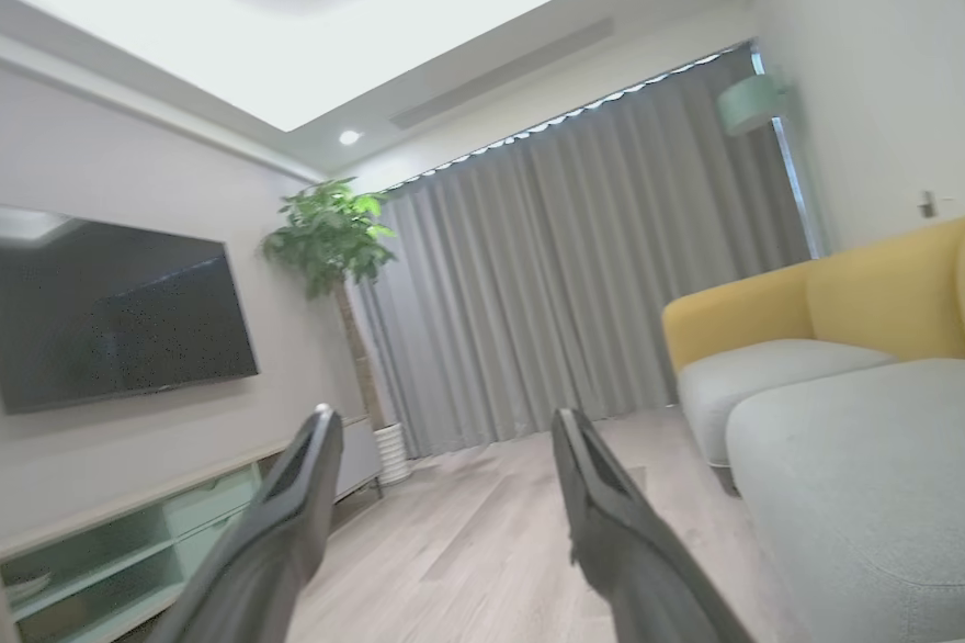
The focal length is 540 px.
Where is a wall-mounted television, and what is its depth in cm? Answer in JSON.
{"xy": [102, 299], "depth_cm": 207.1}
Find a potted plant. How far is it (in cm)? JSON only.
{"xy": [328, 233], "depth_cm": 318.2}
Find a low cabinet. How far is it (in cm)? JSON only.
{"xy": [102, 568], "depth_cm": 165.6}
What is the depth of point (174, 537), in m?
1.81
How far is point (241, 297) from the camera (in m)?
2.93
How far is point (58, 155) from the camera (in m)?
2.14
